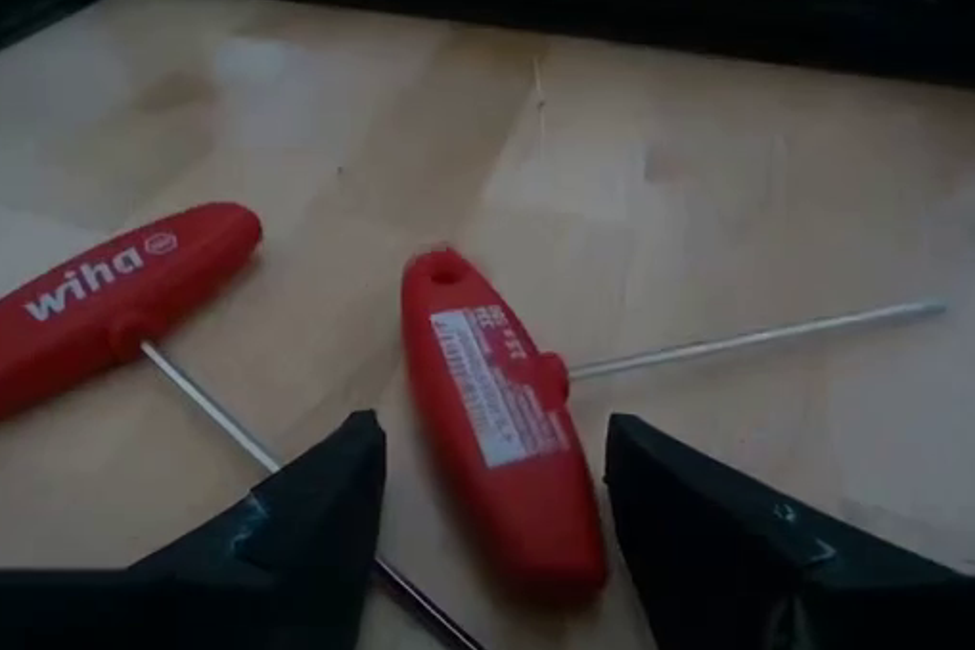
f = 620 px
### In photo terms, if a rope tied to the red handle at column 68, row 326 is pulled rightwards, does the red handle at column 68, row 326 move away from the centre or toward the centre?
Toward the centre.

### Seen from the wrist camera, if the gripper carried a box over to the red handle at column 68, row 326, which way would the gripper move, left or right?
Left.

